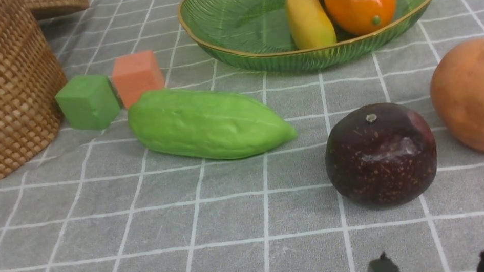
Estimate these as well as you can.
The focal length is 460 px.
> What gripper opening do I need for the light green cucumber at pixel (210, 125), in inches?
~1.9 inches.
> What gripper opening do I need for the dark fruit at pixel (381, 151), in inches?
~2.4 inches.
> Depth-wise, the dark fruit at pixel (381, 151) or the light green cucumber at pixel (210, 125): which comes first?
The dark fruit.
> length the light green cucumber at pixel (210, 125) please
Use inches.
~4.9 inches.
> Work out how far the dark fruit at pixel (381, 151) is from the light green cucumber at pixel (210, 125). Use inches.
~4.7 inches.
